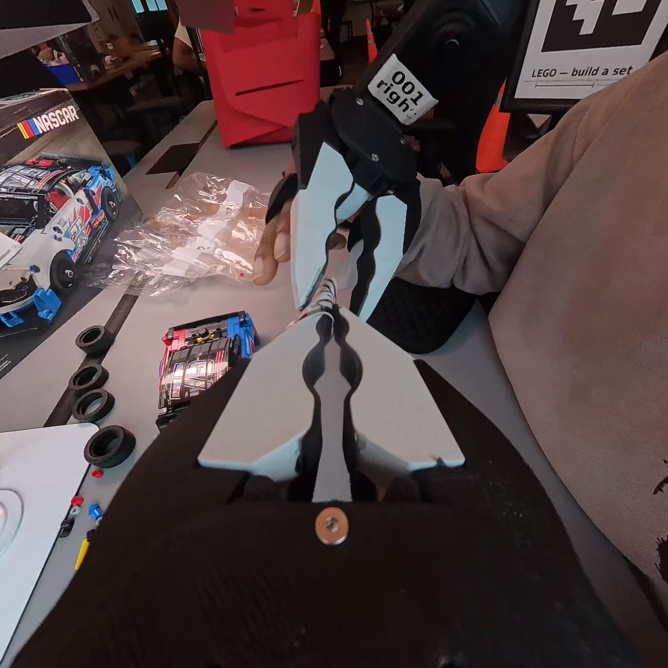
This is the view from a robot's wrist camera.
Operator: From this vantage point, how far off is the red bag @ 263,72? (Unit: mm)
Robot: Around 725 millimetres.
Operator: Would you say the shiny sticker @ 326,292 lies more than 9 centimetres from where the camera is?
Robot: Yep
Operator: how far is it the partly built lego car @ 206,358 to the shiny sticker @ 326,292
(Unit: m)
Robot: Estimated: 0.231 metres.
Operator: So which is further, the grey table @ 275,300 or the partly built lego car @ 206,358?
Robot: The grey table, by depth.
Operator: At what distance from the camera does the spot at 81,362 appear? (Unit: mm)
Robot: It's roughly 421 millimetres from the lens.
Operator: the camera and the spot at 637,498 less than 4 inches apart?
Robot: Nope
